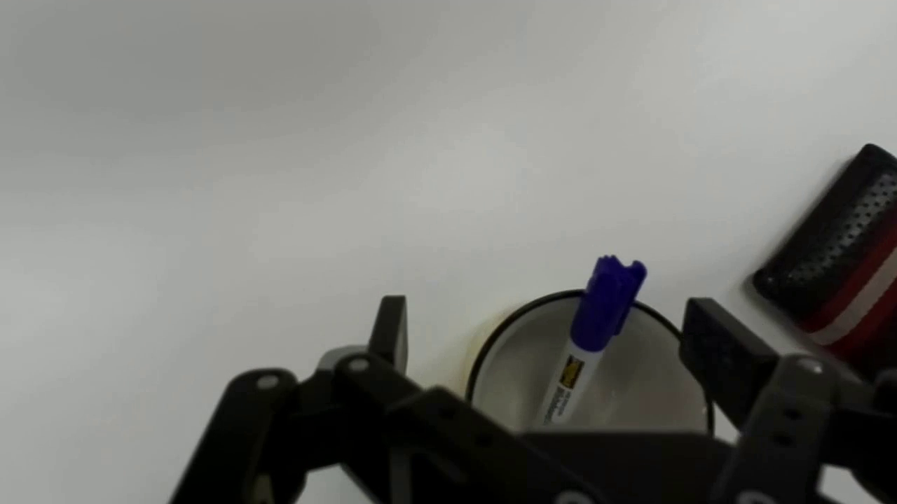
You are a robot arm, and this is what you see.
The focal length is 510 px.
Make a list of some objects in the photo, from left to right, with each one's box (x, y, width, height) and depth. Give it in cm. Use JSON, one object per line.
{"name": "white cup", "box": [463, 290, 250, 145], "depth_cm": 22.7}
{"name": "blue marker", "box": [535, 256, 112, 169], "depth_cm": 18.0}
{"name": "black and red case", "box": [753, 144, 144, 233], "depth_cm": 26.7}

